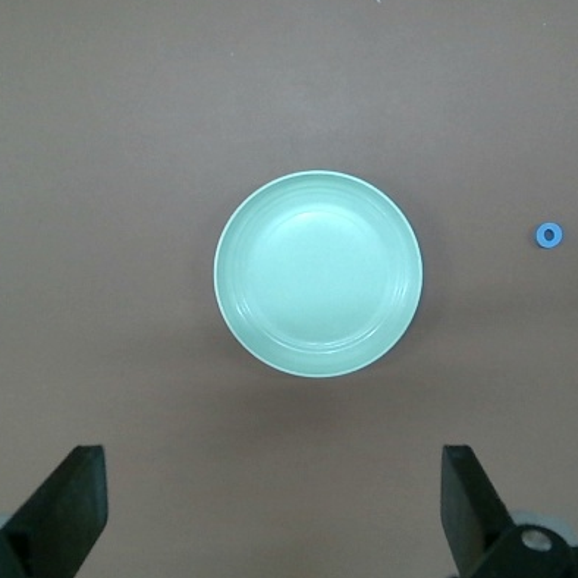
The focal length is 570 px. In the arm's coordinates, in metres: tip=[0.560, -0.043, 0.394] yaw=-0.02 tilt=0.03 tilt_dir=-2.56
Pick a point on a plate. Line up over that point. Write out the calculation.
Plate: at (317, 254)
Spot straight below the gripper: (311, 263)
Offset right in the picture ≈ 0.006 m
Offset up in the picture ≈ 0.008 m
Picture right, in the arm's axes = (cos(yaw), sin(yaw)) = (cos(-0.02), sin(-0.02)) = (1.000, -0.020)
Picture up, in the arm's axes = (-sin(yaw), cos(yaw)) = (0.020, 1.000)
Move = offset right × picture right + offset up × picture up = 0.006 × (1.000, -0.020) + 0.008 × (0.020, 1.000) = (0.006, 0.008) m
Goal = tip + move = (0.560, -0.043) + (0.006, 0.008) = (0.566, -0.035) m
Length of the move = √(0.006² + 0.008²) = 0.010 m
Already lined up (within 0.02 m)? 0.010 < 0.02, so yes
